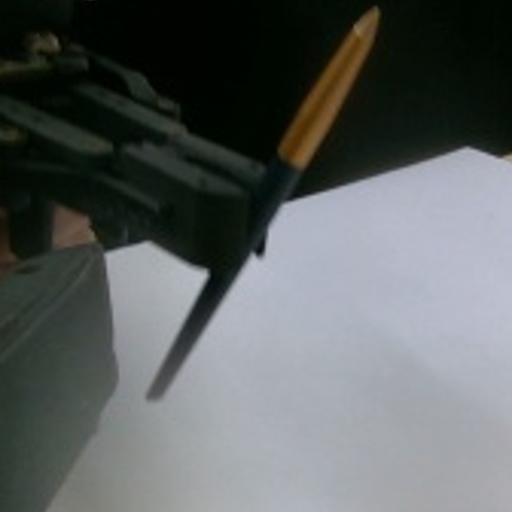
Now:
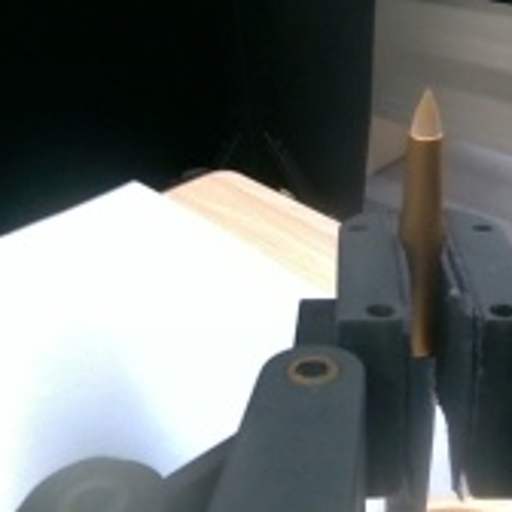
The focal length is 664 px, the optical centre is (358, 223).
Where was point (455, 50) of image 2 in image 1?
out of view
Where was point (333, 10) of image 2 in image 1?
out of view
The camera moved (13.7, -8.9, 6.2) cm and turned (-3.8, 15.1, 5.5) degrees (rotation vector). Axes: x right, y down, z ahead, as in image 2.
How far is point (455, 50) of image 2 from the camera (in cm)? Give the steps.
Match in image 1: out of view, so can't triangulate
Depth by eye ≈ 166.6 cm
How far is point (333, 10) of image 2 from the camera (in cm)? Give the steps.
Match in image 1: out of view, so can't triangulate
Depth by eye ≈ 135.1 cm
